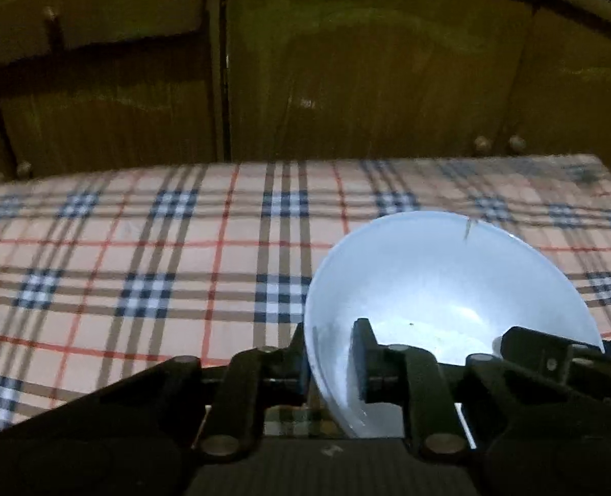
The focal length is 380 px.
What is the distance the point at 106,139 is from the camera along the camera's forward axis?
1.603 feet

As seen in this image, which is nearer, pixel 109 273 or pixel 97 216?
pixel 109 273

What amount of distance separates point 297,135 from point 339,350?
38.3cm

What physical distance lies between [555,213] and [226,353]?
35.5 cm

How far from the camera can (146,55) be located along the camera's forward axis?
40.9 cm

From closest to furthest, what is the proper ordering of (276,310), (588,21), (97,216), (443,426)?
(443,426)
(276,310)
(97,216)
(588,21)

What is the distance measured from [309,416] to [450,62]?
42.5 cm

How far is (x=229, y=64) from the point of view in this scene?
422 mm

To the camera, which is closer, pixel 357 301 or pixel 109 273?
pixel 357 301

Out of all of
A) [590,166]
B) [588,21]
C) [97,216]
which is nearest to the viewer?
[97,216]

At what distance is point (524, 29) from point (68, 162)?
682mm

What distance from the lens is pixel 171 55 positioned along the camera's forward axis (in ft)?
1.355

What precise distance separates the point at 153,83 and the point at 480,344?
0.471m

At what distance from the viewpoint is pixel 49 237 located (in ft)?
0.937

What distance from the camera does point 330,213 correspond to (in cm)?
32.2

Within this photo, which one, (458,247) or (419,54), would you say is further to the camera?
(419,54)

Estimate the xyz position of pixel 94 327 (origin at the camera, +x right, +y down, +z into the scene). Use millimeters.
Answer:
(-147, 55, 232)

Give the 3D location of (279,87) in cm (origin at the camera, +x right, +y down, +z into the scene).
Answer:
(-3.4, -19.9, 44.3)

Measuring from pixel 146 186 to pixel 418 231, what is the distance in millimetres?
265

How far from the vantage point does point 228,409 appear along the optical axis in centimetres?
7.4

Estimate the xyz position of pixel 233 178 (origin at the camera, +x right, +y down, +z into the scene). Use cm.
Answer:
(-6.8, -6.5, 35.0)

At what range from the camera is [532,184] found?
1.250 feet

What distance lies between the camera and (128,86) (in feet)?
1.434
